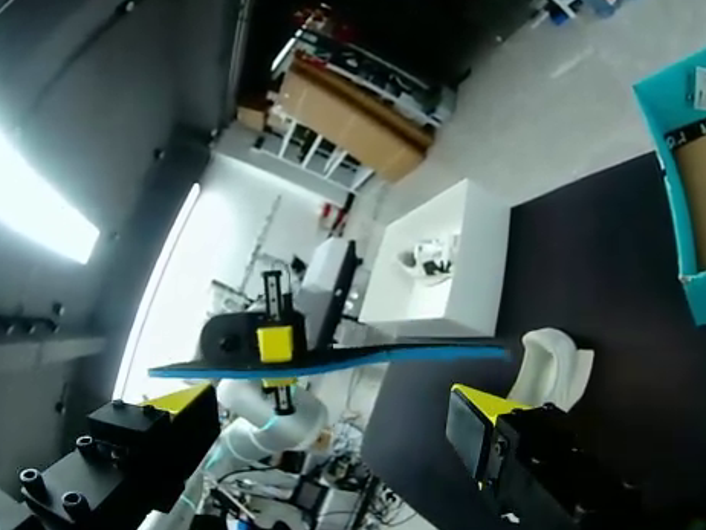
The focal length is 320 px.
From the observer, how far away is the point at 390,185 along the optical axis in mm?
4056

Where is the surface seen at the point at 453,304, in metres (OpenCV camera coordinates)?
(0.179, 0.070, 0.558)

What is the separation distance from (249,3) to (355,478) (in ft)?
15.124

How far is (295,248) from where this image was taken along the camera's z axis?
4871 millimetres

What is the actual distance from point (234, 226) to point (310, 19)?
316.1cm

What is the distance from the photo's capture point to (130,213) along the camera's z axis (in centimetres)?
403.3

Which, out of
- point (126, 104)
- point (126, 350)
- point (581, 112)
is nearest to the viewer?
point (581, 112)

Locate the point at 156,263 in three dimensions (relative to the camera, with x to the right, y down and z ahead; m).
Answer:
(-2.881, -0.044, 4.147)

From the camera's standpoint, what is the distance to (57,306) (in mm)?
2605

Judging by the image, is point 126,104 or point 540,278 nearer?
point 540,278

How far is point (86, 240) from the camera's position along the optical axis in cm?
174.9

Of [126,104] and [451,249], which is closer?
[451,249]

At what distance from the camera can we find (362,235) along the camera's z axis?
168.69 inches

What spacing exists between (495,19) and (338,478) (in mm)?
4500

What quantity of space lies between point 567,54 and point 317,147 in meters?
3.759

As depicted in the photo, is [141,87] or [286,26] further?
[286,26]

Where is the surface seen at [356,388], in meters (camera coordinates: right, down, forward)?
(0.041, 1.104, 2.752)

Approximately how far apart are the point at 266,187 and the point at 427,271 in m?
4.578

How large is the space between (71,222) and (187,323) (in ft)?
9.946

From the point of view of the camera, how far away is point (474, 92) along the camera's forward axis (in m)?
2.798

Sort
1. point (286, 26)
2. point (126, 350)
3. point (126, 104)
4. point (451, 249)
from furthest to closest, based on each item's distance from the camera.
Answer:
point (126, 350)
point (286, 26)
point (126, 104)
point (451, 249)

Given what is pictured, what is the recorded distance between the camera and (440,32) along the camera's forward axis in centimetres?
316.2

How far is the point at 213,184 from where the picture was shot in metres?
4.676
